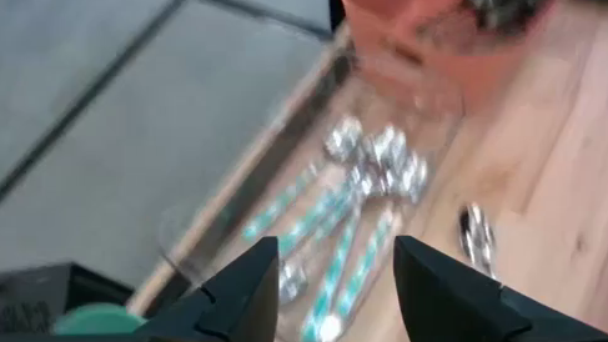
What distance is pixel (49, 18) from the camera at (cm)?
204.5 centimetres
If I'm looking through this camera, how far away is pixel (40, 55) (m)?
1.914 metres
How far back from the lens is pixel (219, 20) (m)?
1.835 metres
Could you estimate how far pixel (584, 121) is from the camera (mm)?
437 millimetres
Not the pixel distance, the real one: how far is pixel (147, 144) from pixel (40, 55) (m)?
0.868 metres
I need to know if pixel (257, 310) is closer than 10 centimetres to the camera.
Yes
